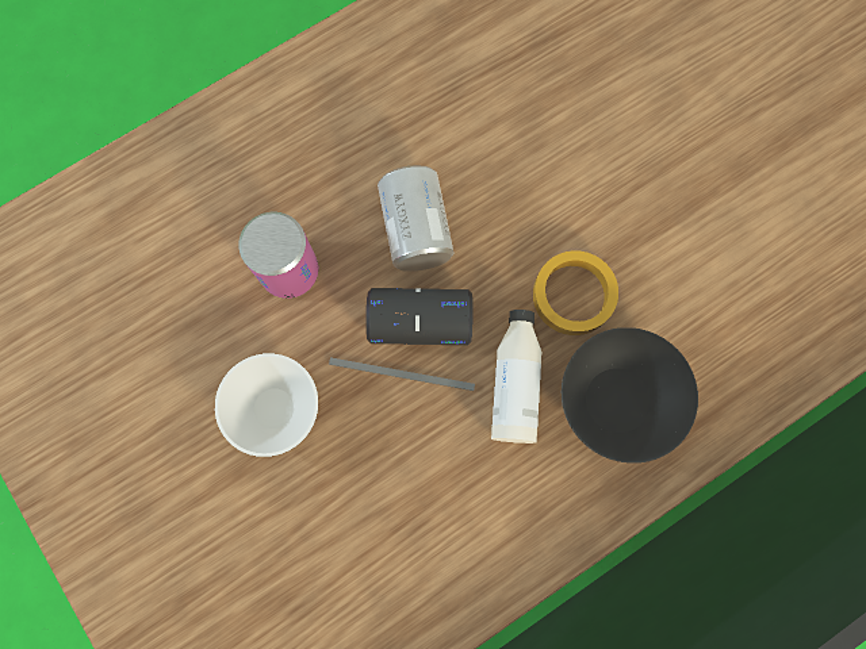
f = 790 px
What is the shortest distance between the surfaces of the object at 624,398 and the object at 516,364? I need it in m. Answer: Approximately 0.026 m.
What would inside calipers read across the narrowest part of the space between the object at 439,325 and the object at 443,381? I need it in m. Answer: Approximately 0.028 m.
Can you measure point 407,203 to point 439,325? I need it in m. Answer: Approximately 0.147 m.
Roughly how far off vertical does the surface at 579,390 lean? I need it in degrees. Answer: Approximately 49 deg.
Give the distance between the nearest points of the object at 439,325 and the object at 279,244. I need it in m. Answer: Approximately 0.071 m.
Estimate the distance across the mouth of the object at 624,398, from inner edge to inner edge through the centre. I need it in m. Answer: Approximately 0.150 m.
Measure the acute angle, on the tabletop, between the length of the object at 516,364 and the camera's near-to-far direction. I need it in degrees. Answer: Approximately 4 deg.
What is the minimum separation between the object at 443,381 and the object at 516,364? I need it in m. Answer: Approximately 0.027 m.
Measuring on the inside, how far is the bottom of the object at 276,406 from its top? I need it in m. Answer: Approximately 0.043 m.
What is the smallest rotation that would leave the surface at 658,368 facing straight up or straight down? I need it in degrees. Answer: Approximately 48 deg.
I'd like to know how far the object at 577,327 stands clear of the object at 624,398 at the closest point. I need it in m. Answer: Approximately 0.022 m.
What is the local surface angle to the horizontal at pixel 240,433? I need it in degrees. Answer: Approximately 55 deg.
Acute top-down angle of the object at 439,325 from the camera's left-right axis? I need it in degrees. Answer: Approximately 1 deg.
